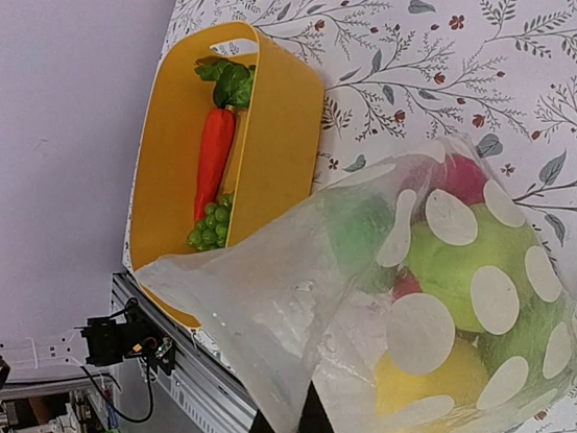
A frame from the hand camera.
Is it point (154, 402) or point (117, 222) that's farther from the camera? Tell me briefly. Answer: The more distant is point (117, 222).
Is it point (124, 365) or point (390, 111) that's farther from the camera? Tell me briefly. Answer: The more distant is point (124, 365).
Is it point (24, 16) or point (569, 176) that's farther from the camera? Tell me briefly. Answer: The more distant is point (24, 16).
Depth reading at point (181, 421) (millimeters)? Tell me briefly. Answer: That's 568 millimeters.
What is the distance between point (154, 402) and point (569, 176), measured point to point (millimeters)? Tell me briefly. Answer: It's about 772 millimeters.
what's the real distance point (117, 222) to point (390, 111)
Use millimeters. Tell me briefly. Answer: 675 millimeters or so.
